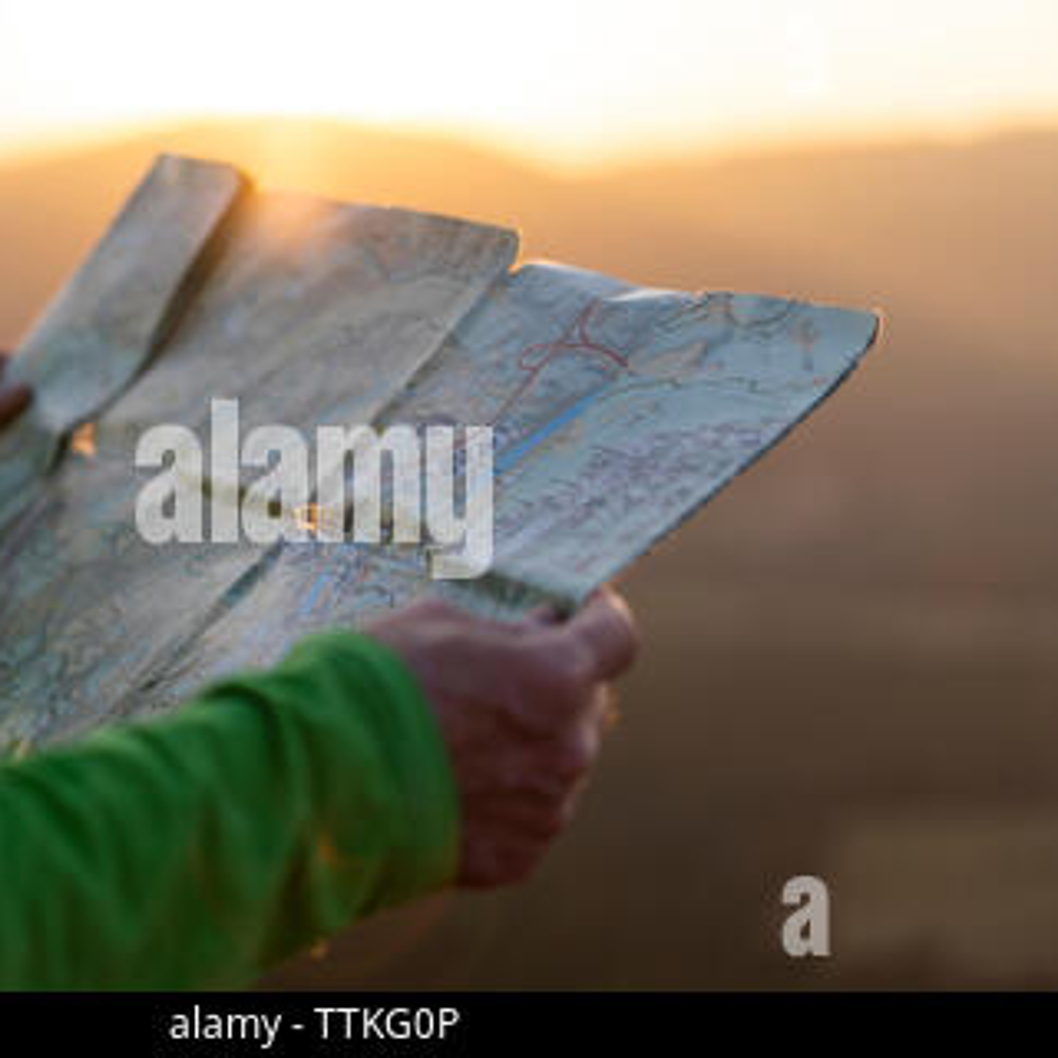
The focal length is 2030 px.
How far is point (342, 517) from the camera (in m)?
0.918
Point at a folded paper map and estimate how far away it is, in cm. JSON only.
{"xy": [302, 355], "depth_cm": 102.8}
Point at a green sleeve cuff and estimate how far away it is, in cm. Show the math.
Pixel: (401, 755)
Opposite edges: (342, 629), (444, 884)
Span in pixels = √((444 - 342)² + (884 - 629)²) = 275 px
True span ≈ 9.7 cm
Depth = focal length · true span / span in pixels = 2030 · 9.7 / 275 = 71.6 cm
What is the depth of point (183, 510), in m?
1.005
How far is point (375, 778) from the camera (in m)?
0.711
